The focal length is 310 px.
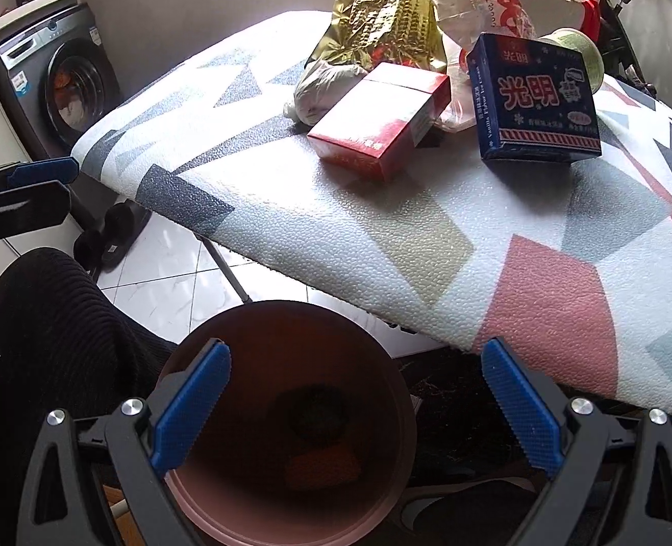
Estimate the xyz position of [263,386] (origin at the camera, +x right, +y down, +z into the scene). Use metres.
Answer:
(-0.105, 0.161, 0.420)

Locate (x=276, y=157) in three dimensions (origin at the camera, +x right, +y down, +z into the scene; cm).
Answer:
(-4.3, -8.1, 20.8)

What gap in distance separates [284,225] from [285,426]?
0.369 m

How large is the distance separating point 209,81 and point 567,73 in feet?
1.287

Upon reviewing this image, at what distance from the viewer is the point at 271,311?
325mm

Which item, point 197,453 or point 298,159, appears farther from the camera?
point 197,453

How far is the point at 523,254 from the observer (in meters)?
0.142

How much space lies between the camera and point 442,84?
0.166 meters

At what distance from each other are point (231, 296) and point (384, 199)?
63.9 centimetres

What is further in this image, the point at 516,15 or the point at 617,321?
the point at 516,15

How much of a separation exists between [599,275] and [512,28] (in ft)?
0.619

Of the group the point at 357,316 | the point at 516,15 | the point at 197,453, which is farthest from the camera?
the point at 357,316

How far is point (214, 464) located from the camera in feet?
1.021

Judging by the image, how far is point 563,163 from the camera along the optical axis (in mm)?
179

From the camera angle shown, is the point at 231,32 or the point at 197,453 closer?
the point at 197,453

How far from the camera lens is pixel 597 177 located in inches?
6.62

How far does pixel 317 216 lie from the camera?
0.172m

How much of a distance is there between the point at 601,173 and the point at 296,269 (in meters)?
0.239

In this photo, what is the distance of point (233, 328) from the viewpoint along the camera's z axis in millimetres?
332

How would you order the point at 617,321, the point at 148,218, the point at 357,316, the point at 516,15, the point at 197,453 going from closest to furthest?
the point at 617,321
the point at 516,15
the point at 197,453
the point at 357,316
the point at 148,218

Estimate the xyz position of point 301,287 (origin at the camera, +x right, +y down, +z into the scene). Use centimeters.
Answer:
(-8.0, 3.3, 73.7)

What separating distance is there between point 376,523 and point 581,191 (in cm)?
29.9

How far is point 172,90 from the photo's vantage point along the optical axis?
1.106 ft
